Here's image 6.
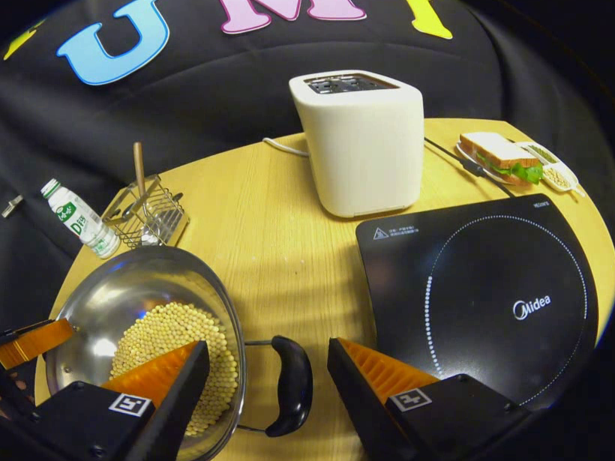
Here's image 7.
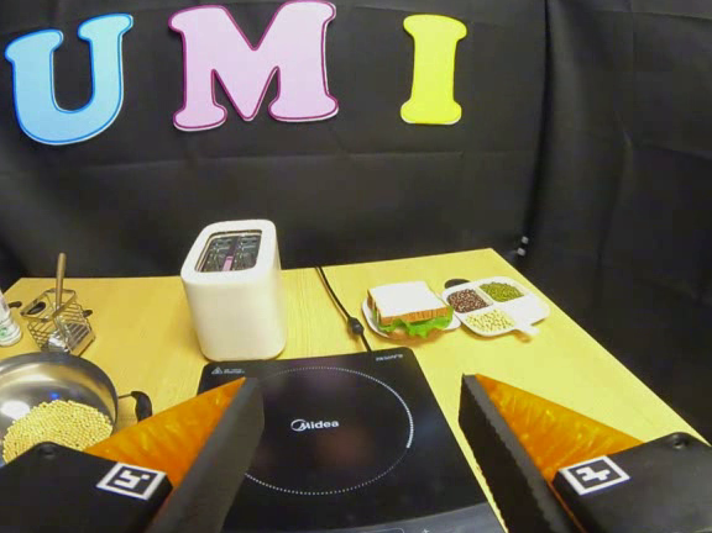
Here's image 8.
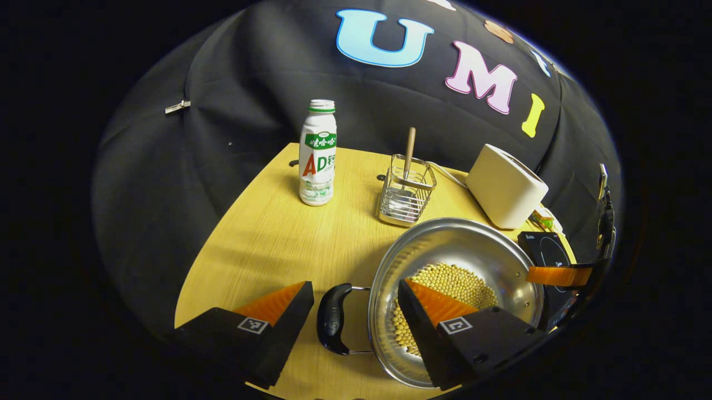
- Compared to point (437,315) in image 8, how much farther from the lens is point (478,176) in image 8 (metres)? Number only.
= 0.346
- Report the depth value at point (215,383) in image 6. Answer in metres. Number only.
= 0.165
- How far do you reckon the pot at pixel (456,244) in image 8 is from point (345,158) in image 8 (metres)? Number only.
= 0.392
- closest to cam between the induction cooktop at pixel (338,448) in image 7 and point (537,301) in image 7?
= induction cooktop at pixel (338,448) in image 7
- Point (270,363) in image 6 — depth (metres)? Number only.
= 0.188
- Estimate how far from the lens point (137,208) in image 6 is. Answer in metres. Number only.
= 0.251
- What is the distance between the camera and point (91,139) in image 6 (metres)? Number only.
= 0.434
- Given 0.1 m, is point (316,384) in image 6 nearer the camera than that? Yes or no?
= No.
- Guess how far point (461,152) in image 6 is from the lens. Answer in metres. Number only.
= 0.346
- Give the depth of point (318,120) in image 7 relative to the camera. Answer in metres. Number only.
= 0.819
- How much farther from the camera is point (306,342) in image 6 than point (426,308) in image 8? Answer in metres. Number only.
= 0.105
